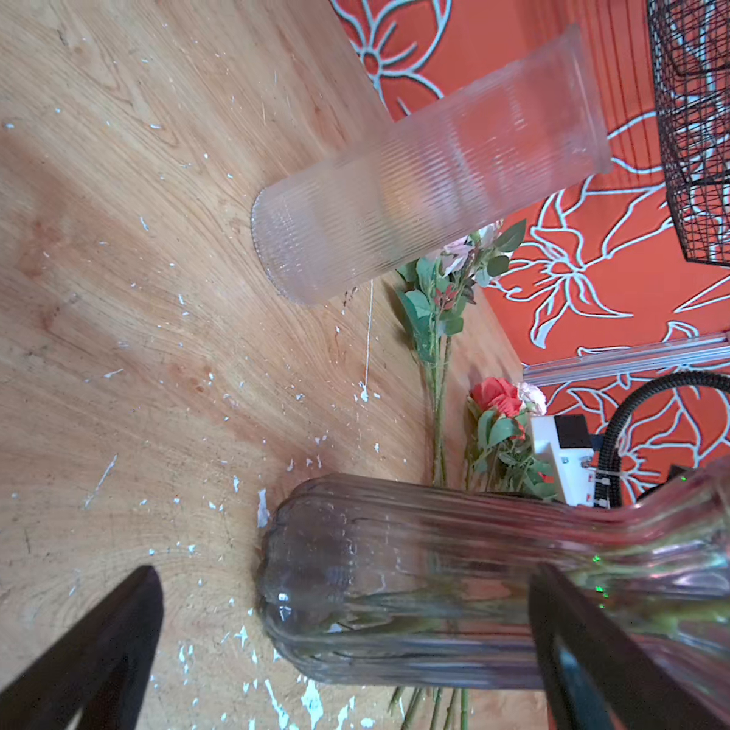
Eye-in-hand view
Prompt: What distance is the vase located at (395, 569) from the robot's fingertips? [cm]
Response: 10.9 cm.

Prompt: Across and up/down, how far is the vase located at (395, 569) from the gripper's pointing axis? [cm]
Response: Right 2.6 cm / down 8.2 cm.

